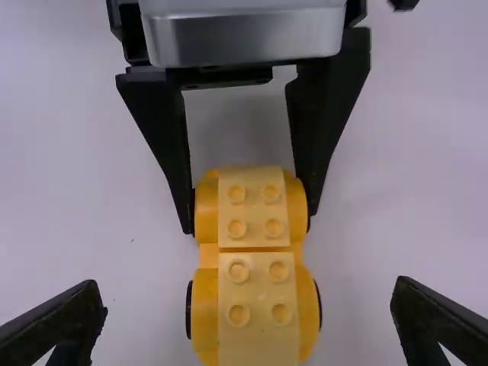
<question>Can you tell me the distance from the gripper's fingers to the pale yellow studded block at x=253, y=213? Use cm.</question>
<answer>4.6</answer>
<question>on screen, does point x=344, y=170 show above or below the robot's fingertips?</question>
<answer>above</answer>
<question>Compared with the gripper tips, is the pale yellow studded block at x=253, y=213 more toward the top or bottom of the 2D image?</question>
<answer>top</answer>
